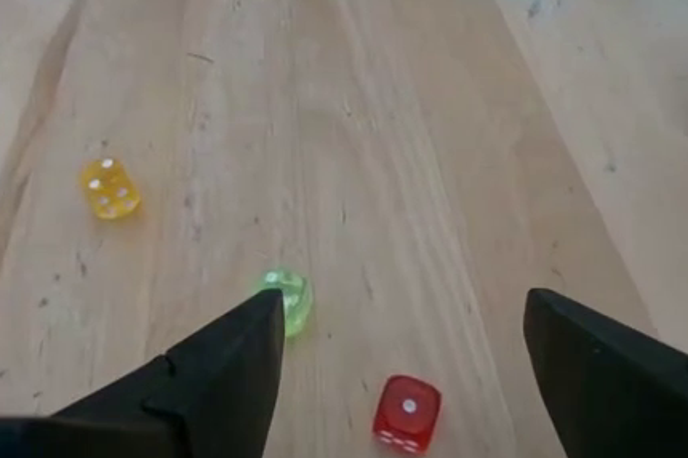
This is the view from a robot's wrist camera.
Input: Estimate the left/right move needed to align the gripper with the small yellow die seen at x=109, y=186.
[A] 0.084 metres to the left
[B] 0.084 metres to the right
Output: [A] 0.084 metres to the left
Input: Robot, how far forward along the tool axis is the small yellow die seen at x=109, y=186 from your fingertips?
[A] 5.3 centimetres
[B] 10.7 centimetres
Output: [A] 5.3 centimetres
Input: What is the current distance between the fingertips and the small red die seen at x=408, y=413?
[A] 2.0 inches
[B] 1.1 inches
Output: [B] 1.1 inches
